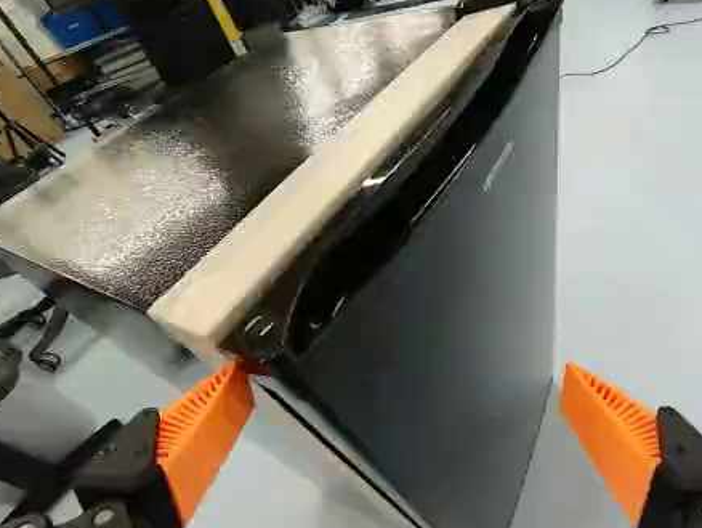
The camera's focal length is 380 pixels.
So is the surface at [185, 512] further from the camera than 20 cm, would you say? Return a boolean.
False
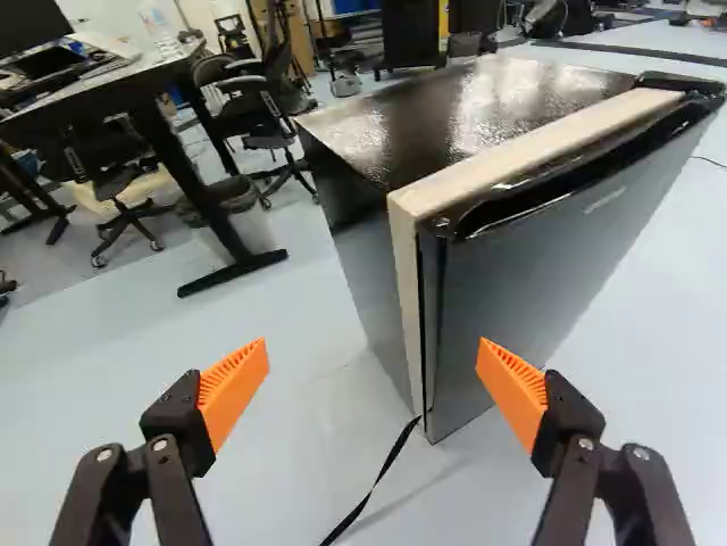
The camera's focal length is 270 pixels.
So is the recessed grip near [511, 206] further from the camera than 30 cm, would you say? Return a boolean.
False
